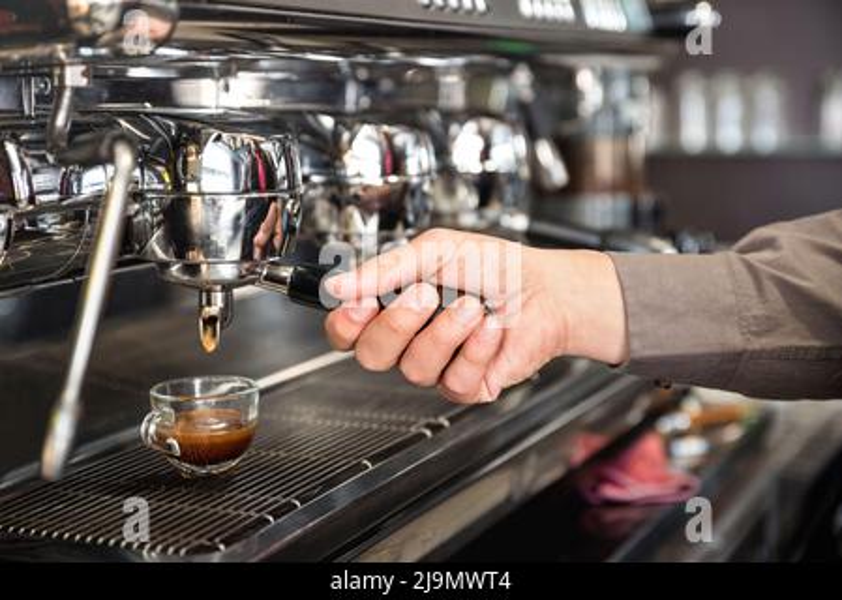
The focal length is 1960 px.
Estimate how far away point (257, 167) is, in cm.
106.0
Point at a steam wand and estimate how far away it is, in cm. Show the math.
Location: (90, 291)
Endpoints: (57, 479), (117, 134)
Span in the image = √((117 − 57)² + (479 − 134)²) = 350 px
True span ≈ 16.1 cm
Depth = focal length × true span / span in the image = 1960 × 16.1 / 350 = 90.2 cm
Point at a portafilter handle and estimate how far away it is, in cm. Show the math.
Location: (314, 285)
Endpoints: (259, 278), (486, 308)
Span in the image = √((486 − 259)² + (308 − 278)²) = 229 px
True span ≈ 12.6 cm
Depth = focal length × true span / span in the image = 1960 × 12.6 / 229 = 107.8 cm
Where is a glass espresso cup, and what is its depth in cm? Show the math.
Location: (201, 422)
Endpoints: (141, 437), (255, 409)
Span in the image = √((255 − 141)² + (437 − 409)²) = 117 px
True span ≈ 6.8 cm
Depth = focal length × true span / span in the image = 1960 × 6.8 / 117 = 113.9 cm
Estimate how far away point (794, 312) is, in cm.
124.4
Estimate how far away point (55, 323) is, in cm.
121.2
